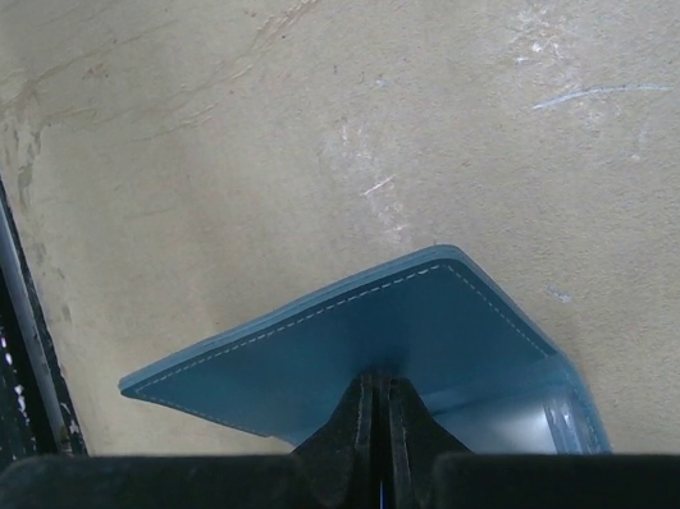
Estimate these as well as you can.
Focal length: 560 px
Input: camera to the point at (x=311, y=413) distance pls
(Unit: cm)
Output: 15.8
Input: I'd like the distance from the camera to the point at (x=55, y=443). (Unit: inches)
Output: 11.9
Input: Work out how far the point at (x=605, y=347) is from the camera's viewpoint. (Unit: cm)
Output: 15.2
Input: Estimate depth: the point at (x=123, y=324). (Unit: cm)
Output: 26.3
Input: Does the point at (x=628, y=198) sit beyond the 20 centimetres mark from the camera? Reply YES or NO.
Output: NO
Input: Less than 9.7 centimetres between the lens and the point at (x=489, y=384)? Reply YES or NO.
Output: NO
